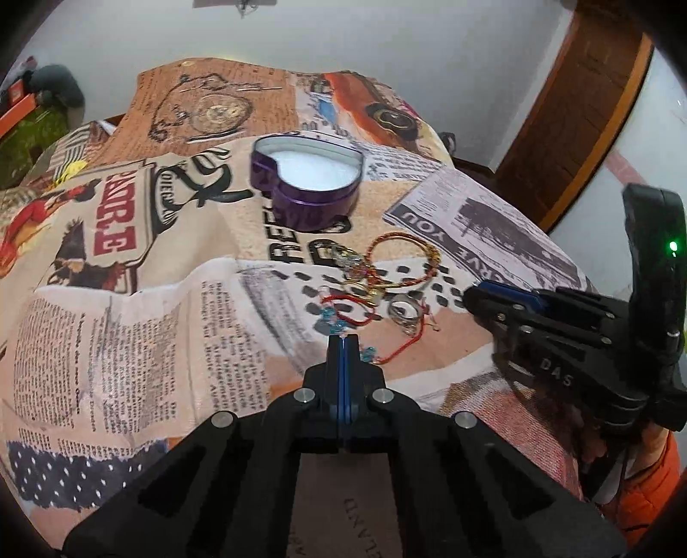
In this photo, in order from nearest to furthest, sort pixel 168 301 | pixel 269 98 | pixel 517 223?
pixel 168 301, pixel 517 223, pixel 269 98

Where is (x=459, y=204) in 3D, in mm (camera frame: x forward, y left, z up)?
(274, -132, 83)

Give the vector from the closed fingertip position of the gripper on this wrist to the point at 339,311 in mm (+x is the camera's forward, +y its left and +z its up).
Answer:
(14, 2, 15)

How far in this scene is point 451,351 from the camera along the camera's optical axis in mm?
143

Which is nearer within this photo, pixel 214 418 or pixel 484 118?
pixel 214 418

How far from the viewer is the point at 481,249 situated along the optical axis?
0.731 feet

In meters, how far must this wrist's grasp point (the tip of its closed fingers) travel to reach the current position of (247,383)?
0.05

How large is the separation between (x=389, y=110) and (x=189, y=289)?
67.9 centimetres

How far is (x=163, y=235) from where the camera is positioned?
0.16 metres

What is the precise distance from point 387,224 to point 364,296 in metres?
0.08

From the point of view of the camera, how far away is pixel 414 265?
7.42 inches

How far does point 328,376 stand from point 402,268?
0.373 feet

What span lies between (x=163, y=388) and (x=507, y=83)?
219.8 centimetres

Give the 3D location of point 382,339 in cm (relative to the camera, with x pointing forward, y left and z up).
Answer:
(13.8, -2.0, -3.4)

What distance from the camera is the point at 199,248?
15.0 cm

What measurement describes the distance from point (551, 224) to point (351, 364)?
1.27 m

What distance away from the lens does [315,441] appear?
0.06 metres

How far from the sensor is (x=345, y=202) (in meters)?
0.19

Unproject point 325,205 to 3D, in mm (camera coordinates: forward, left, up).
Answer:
(178, 13, 49)

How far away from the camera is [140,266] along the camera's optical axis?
0.14 meters

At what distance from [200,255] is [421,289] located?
0.479 feet

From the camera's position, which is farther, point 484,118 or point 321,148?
point 484,118

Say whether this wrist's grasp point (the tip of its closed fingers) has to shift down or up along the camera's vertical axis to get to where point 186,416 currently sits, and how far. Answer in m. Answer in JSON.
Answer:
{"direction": "down", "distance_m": 0.024}

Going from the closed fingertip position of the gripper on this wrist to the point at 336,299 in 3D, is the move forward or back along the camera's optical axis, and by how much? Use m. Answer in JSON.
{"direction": "forward", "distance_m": 0.020}

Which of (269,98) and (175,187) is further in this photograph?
(269,98)

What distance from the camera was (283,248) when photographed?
0.546 ft

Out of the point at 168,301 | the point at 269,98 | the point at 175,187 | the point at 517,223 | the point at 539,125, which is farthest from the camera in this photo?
the point at 539,125
